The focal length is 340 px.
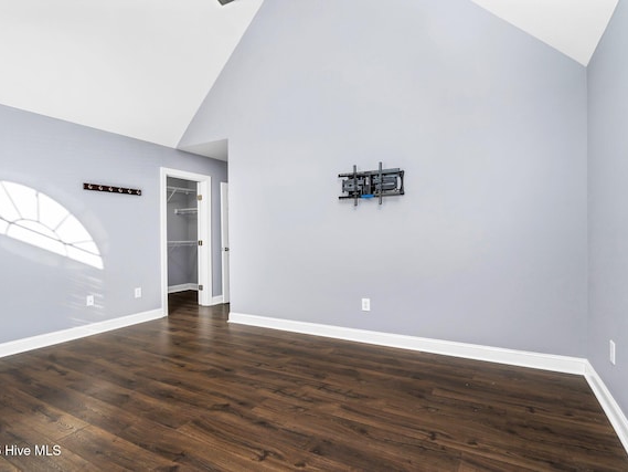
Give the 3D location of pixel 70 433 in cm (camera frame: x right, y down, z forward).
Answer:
(-135, 110, 187)

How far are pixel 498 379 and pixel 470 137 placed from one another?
195 cm

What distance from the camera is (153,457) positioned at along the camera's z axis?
5.45 feet

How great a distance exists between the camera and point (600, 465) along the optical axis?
1.57 meters

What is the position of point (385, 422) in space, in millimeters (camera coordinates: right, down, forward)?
(416, 1080, 1953)

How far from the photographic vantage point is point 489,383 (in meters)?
2.46

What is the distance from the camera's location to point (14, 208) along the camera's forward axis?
318cm

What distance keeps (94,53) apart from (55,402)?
301cm

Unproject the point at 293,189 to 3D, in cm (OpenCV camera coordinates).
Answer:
(-24, -52, 380)

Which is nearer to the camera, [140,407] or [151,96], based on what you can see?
[140,407]

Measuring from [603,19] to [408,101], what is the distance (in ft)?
4.54

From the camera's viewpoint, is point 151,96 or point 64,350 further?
point 151,96

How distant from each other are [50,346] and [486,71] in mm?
4823

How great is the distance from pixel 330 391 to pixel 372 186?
6.19 feet

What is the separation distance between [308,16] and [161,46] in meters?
1.57

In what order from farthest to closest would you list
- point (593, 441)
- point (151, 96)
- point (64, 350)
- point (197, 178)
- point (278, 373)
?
1. point (197, 178)
2. point (151, 96)
3. point (64, 350)
4. point (278, 373)
5. point (593, 441)

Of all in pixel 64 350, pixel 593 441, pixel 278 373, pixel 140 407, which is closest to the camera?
pixel 593 441

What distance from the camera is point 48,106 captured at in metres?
3.35

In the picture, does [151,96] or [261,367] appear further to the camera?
[151,96]

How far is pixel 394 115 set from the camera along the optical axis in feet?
10.5

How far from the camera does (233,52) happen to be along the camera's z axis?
13.4 feet

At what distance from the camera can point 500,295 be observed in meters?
2.81

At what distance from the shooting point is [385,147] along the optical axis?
3.25 m
